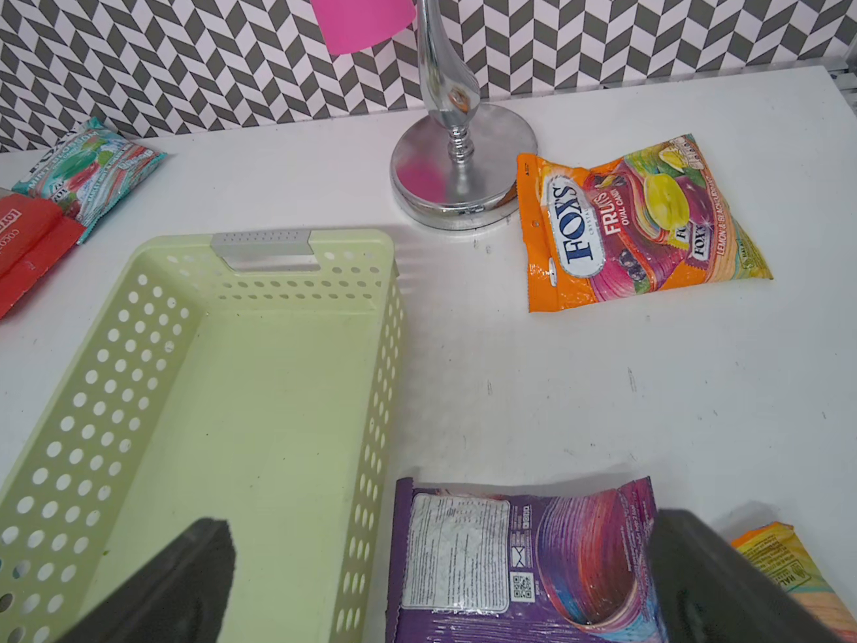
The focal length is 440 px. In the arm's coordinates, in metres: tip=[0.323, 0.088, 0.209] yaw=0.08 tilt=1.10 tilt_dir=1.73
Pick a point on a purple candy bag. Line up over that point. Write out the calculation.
Purple candy bag: pixel (513, 572)
Spot straight below the gripper: (480, 588)
Gap right in the picture ≈ 0.019 m
Gap up in the picture ≈ 0.007 m
Picture right, in the arm's axes = (cos(yaw), sin(yaw)) = (cos(0.08), sin(0.08)) = (0.997, 0.080)
Picture up, in the arm's axes = (-sin(yaw), cos(yaw)) = (-0.080, 0.997)
Move = gap right × picture right + gap up × picture up = 0.019 × (0.997, 0.080) + 0.007 × (-0.080, 0.997) = (0.018, 0.008) m
New position = tip + move = (0.323, 0.088) + (0.018, 0.008) = (0.341, 0.096) m
Length of the move = √(0.018² + 0.008²) = 0.01970 m
Lined up before moving (within 0.02 m)? 0.01970 < 0.02, so yes
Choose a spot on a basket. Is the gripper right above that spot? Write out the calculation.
Basket: pixel (217, 409)
Spot straight below the gripper: (480, 588)
Gap right in the picture ≈ -0.195 m
Gap up in the picture ≈ 0.110 m
Picture right, in the arm's axes = (cos(yaw), sin(yaw)) = (cos(0.08), sin(0.08)) = (0.997, 0.080)
Picture up, in the arm's axes = (-sin(yaw), cos(yaw)) = (-0.080, 0.997)
Move = gap right × picture right + gap up × picture up = -0.195 × (0.997, 0.080) + 0.110 × (-0.080, 0.997) = (-0.203, 0.094) m
New position = tip + move = (0.323, 0.088) + (-0.203, 0.094) = (0.120, 0.182) m
Length of the move = √((-0.203)² + 0.094²) = 0.224 m
Lined up (within 0.02 m)? 0.224 ≥ 0.02, so no
